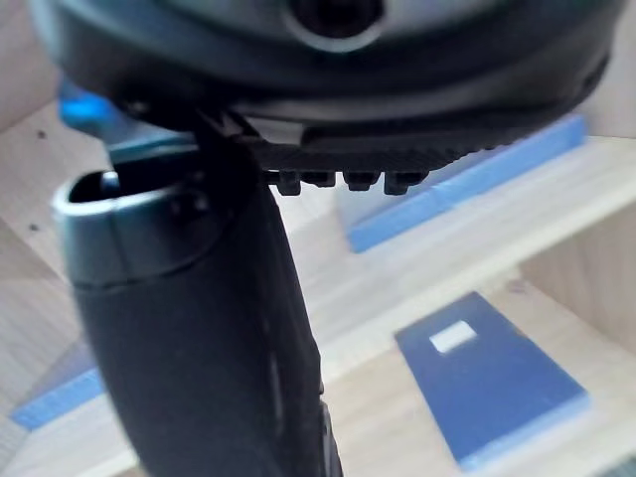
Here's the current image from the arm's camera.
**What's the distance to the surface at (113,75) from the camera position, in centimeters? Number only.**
4.5

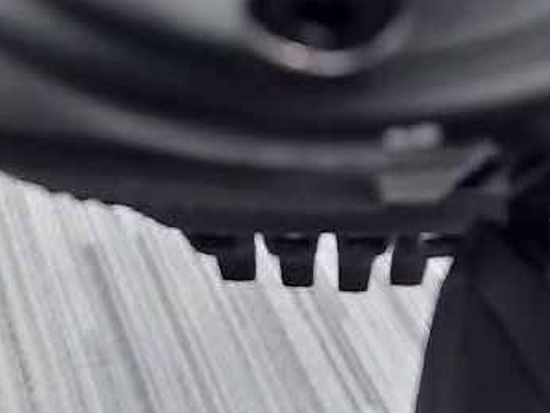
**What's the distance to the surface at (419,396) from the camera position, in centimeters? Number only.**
6.3

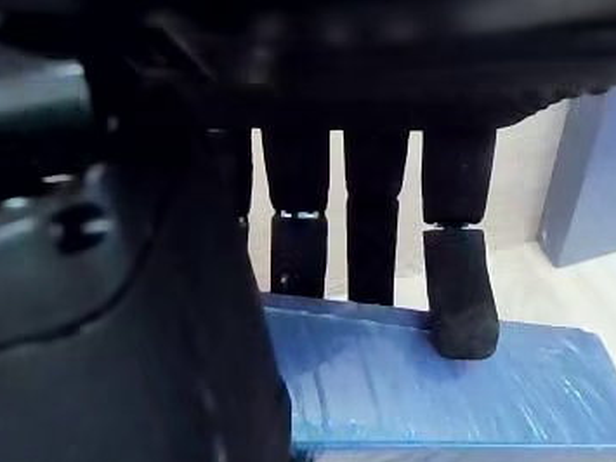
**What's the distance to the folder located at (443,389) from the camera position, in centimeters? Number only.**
11.8

